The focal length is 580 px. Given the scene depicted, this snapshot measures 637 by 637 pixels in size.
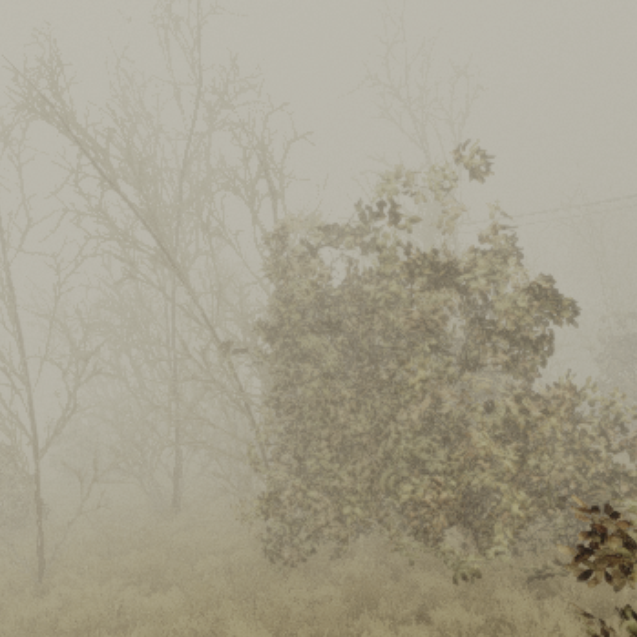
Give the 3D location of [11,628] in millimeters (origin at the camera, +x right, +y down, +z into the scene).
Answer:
(-4404, 4453, 8381)

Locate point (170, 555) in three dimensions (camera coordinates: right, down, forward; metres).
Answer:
(-3.04, 4.86, 12.00)

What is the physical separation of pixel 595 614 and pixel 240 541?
6183 millimetres

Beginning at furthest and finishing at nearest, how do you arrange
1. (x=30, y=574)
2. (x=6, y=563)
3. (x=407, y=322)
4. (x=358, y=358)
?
(x=6, y=563), (x=30, y=574), (x=358, y=358), (x=407, y=322)

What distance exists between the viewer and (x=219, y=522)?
1429 cm

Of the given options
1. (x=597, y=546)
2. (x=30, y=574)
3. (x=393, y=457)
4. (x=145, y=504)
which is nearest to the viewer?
(x=597, y=546)

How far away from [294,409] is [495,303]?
13.0ft

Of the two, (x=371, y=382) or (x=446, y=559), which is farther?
(x=371, y=382)

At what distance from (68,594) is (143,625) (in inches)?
82.0

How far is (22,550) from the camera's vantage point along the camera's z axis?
11.9 metres

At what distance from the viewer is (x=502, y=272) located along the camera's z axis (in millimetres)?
8113

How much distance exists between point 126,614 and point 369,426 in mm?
4688

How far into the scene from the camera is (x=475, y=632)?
25.3 ft

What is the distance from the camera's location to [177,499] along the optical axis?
15748 millimetres

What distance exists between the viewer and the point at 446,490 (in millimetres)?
8041

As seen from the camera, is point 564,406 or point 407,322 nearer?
point 407,322

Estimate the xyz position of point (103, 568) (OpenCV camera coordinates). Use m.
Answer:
(-4.17, 4.84, 11.31)

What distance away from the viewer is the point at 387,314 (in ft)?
26.4

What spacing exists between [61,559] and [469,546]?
7.69 m

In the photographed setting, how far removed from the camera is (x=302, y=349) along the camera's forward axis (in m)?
9.71

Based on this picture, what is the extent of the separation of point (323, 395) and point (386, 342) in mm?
1467

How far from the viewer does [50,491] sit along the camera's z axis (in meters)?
21.8
